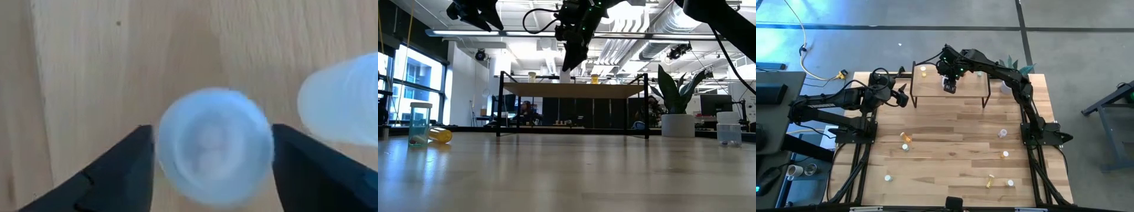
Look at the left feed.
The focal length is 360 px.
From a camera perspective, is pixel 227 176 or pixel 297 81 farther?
pixel 297 81

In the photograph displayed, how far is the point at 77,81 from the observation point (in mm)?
154

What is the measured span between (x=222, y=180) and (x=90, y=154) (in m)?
0.07

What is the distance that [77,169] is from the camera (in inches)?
6.04

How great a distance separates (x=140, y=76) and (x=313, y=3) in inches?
3.41

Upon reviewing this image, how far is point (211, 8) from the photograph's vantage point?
0.523ft

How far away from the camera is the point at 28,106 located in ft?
0.96

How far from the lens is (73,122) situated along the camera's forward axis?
154 mm

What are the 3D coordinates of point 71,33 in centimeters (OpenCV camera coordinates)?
(-5.2, -3.2, 15.5)

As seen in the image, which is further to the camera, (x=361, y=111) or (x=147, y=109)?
(x=147, y=109)

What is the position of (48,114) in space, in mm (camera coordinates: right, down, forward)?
(-60, 3, 153)

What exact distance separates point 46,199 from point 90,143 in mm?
91

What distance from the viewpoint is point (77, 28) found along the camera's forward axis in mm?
155

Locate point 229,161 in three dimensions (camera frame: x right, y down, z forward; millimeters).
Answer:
(12, 16, 109)

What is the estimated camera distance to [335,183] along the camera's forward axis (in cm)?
7.1

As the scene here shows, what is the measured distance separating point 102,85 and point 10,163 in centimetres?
18.0

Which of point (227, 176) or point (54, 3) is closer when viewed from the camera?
point (227, 176)

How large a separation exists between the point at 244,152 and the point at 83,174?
0.05 m

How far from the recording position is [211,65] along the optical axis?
0.520 ft

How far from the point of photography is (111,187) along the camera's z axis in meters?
0.07

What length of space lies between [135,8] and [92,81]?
0.04m
